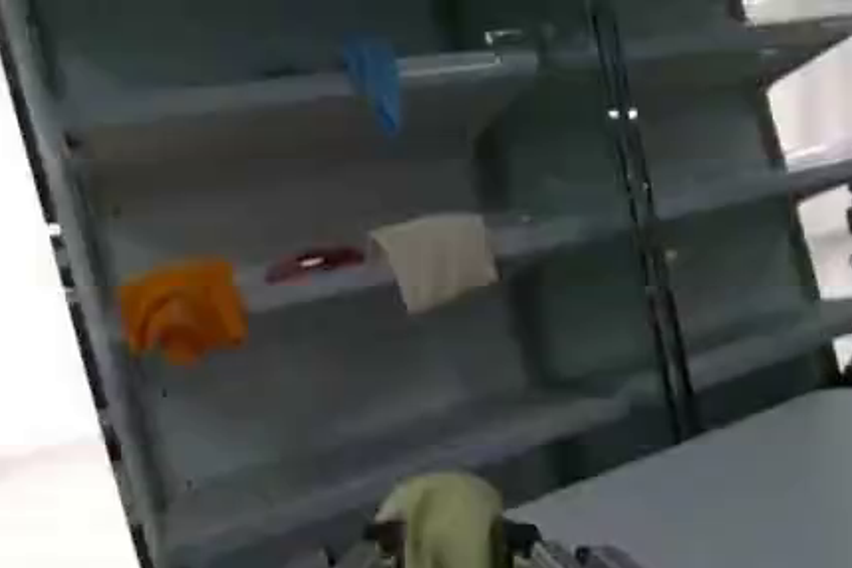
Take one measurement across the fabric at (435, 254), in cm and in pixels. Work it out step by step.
Real span ≈ 15.2 cm
Edges: (423, 218), (450, 299)
Span in the image = √((450 − 423)² + (299 − 218)²) = 85 px
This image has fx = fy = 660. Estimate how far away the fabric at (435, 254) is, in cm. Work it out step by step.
Depth = focal length × real span ÷ span in the image = 660 × 15.2 ÷ 85 = 118.0 cm
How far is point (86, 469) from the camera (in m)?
1.51
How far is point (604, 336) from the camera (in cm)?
164.1
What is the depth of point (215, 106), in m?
1.08
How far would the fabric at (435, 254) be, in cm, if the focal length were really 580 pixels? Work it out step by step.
Depth = focal length × real span ÷ span in the image = 580 × 15.2 ÷ 85 = 103.7 cm
